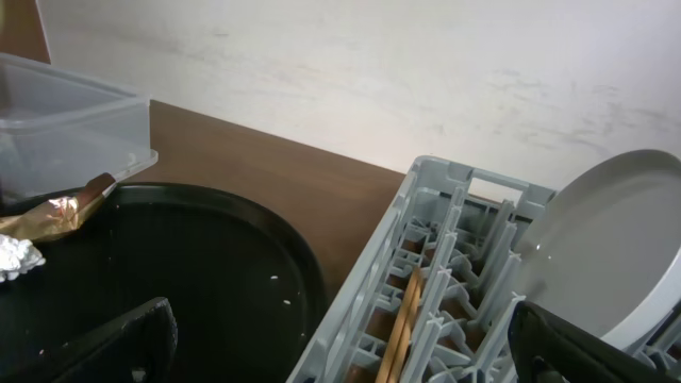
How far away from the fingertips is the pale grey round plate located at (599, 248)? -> around 27.1 cm
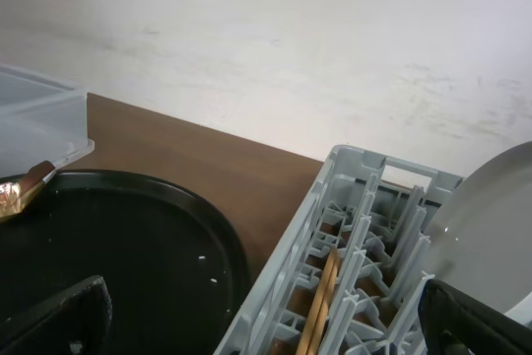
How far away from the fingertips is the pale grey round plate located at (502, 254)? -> around 25.5 cm
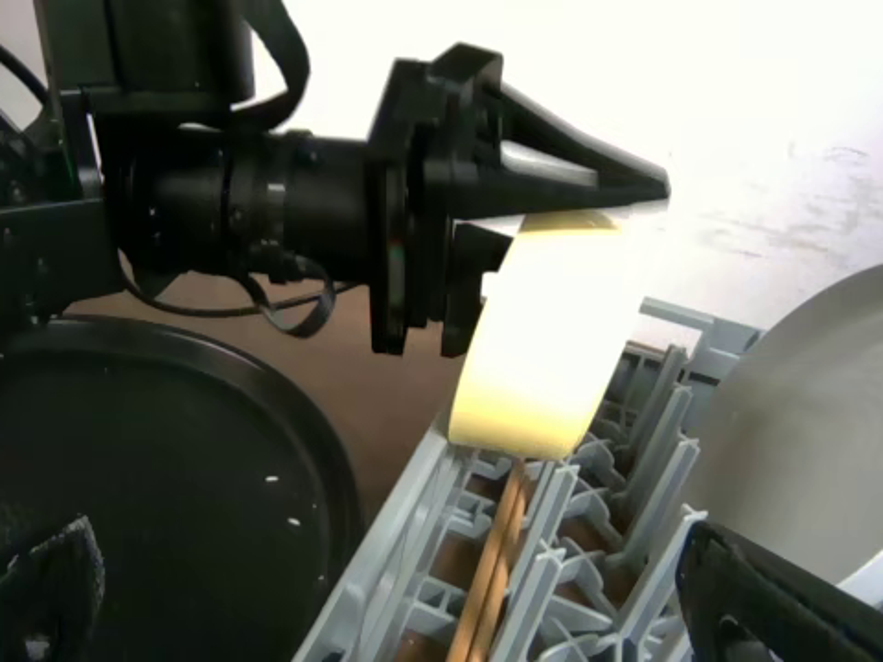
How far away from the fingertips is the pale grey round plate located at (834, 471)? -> around 25.6 cm
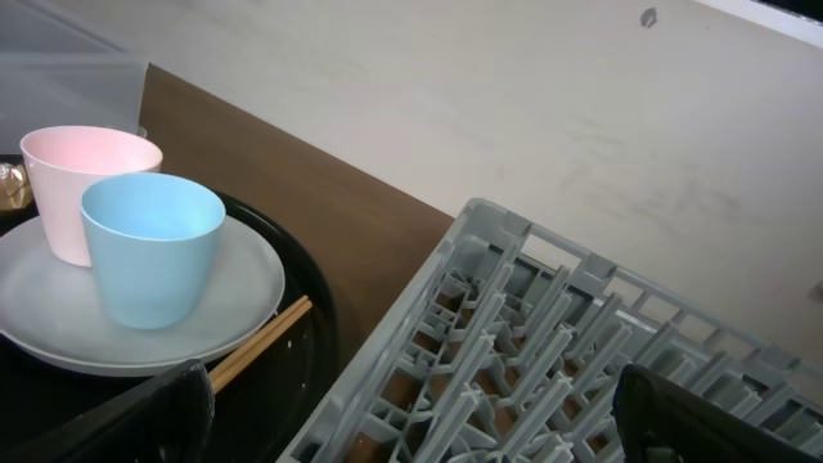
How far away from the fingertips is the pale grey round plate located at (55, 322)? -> around 28.0 cm
